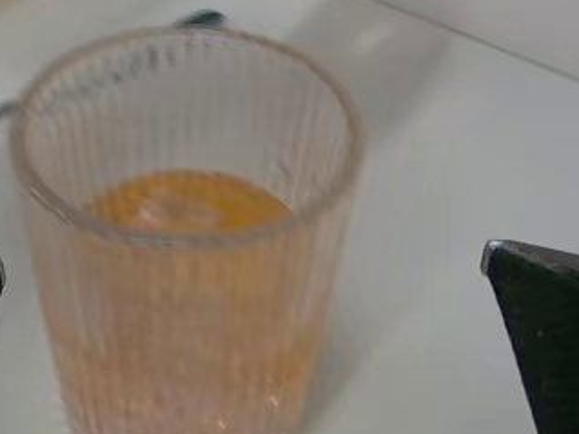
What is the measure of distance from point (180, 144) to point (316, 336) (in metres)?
0.055

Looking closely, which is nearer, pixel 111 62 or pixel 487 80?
pixel 111 62

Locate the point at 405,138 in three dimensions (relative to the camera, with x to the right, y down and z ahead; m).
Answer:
(0.043, -0.029, 0.280)

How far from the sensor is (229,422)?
0.148 meters

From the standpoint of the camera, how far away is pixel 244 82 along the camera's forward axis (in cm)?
16.3

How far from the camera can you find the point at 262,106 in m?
0.162

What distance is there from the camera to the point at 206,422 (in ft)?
0.480

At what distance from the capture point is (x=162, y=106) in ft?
0.536

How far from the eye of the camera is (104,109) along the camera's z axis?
15.4 cm

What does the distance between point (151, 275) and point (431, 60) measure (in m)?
0.235

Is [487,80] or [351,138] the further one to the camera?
[487,80]

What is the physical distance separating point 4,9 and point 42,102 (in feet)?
0.713

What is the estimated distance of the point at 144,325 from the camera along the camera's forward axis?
0.414 ft

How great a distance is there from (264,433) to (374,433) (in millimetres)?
41

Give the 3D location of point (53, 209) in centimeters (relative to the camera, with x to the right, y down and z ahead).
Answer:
(-3.9, -0.1, 11.5)

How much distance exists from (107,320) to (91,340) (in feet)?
0.036

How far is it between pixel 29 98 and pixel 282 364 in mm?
73

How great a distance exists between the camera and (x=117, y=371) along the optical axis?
5.56 inches

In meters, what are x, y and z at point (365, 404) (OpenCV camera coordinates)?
(0.020, 0.050, 0.198)

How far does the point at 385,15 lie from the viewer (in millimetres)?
347
